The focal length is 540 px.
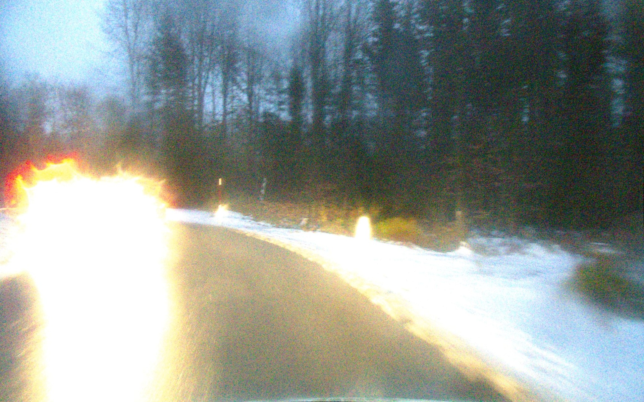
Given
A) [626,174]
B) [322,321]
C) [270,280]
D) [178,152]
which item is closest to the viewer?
[322,321]

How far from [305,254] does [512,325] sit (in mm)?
7181

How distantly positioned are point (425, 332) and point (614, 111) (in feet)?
76.6

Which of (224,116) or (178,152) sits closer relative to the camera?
(178,152)

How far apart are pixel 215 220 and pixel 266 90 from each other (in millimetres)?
31295

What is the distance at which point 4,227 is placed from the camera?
1065 cm

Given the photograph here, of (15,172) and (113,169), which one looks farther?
(113,169)

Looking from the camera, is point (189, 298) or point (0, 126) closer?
point (189, 298)

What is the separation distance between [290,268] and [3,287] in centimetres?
563

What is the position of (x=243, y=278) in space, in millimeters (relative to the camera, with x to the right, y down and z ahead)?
(-1607, 1471, 10335)

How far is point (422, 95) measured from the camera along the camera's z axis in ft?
84.5

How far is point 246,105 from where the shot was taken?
58831mm

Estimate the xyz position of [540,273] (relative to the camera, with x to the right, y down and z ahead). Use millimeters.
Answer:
(5502, 1859, 13943)

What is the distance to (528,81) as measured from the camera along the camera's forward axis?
30.3m

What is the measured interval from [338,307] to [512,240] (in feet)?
57.0

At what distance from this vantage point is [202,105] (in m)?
47.9

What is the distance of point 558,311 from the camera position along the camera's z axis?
365 inches

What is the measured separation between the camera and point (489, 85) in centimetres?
5346

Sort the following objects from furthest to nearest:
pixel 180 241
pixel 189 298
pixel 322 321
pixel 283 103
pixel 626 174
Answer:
pixel 283 103 > pixel 626 174 > pixel 180 241 > pixel 189 298 > pixel 322 321

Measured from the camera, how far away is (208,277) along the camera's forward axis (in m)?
10.6

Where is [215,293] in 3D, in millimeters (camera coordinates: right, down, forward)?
(-1836, 1491, 8863)

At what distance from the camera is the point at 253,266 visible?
12072 millimetres

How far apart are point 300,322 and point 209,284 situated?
10.8ft
